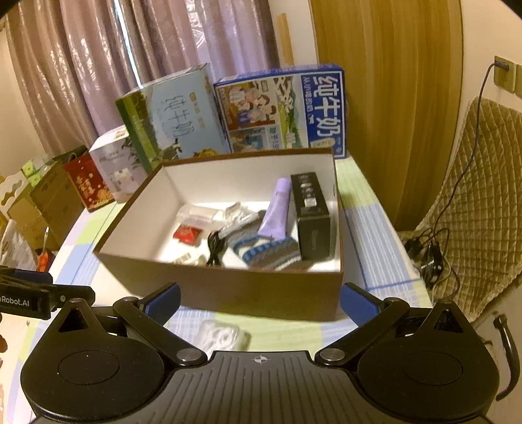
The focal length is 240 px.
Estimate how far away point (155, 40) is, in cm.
95.5
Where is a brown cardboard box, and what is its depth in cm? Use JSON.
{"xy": [136, 248], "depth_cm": 39.2}
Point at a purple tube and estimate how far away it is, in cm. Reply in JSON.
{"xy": [274, 221], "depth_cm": 40.0}
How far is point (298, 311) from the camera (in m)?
0.282
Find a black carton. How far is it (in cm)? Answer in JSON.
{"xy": [312, 212], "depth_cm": 31.2}
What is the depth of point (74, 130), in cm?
123.8
